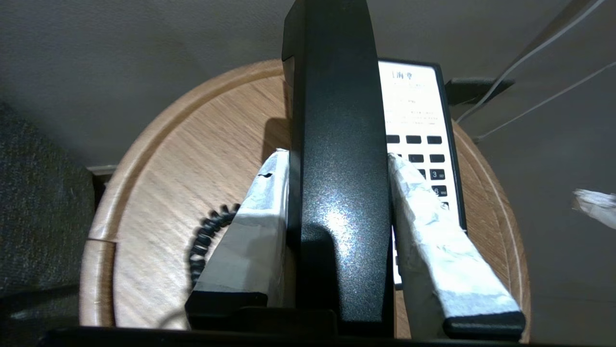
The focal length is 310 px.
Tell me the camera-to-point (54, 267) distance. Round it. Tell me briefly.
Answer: It's roughly 0.47 metres from the lens.
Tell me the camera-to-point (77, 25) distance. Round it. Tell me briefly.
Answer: It's roughly 0.33 metres from the lens.
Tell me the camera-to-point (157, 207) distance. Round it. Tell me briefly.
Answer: It's roughly 0.26 metres from the lens.
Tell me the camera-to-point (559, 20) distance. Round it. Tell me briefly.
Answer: It's roughly 0.47 metres from the lens.
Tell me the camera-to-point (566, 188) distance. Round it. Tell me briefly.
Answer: It's roughly 0.84 metres from the lens.
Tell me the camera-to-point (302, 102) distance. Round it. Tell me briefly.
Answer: It's roughly 0.11 metres from the lens.
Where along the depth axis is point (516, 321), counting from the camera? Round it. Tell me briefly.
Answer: I'd say 0.06 metres.
